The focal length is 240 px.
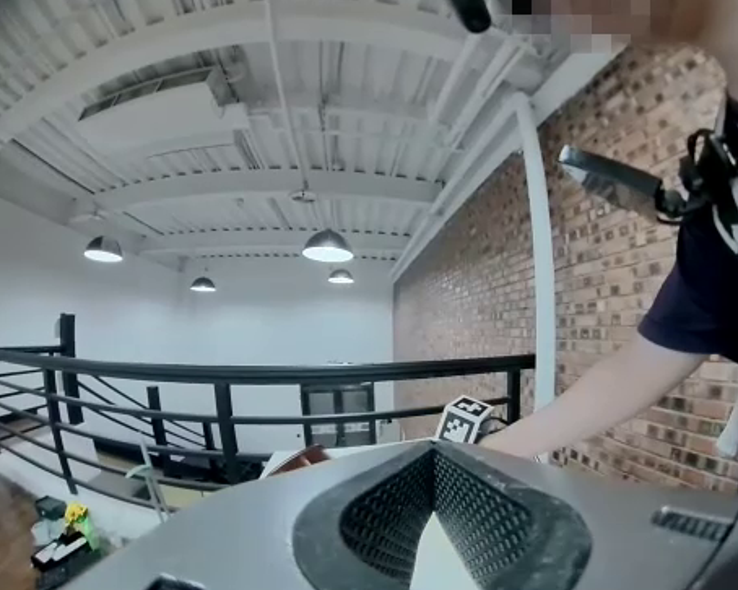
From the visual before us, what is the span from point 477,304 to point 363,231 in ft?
10.440

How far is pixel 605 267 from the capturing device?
0.711 meters

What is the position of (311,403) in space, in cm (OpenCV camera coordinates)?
(-150.8, 263.9, 580.6)

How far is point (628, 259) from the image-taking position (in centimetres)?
60.3

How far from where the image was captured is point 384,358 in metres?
5.662

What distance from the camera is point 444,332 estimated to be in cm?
257.7

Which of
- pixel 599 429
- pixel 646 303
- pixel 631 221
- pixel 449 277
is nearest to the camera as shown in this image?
pixel 599 429

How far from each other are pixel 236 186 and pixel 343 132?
1.602 m

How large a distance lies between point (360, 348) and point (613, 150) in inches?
213.24

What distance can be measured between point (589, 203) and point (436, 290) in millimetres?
2168

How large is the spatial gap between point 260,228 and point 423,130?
3.454 meters

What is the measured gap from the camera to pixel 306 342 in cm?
549.4

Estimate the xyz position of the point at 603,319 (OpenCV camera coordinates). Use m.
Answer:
(0.934, 0.074, 0.702)

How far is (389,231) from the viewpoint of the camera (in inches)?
179.51

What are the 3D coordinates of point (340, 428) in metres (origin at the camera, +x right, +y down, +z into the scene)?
(-0.795, 3.166, 5.485)

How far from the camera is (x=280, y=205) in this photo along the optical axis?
3.679 metres

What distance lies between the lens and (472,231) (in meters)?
2.012

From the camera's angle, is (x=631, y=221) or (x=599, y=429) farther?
(x=631, y=221)

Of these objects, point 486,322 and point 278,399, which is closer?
point 486,322

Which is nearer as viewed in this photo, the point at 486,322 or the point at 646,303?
the point at 646,303

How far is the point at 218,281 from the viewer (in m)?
5.458

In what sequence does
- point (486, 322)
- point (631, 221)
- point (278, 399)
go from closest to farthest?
point (631, 221)
point (486, 322)
point (278, 399)

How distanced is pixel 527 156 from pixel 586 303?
0.800 m
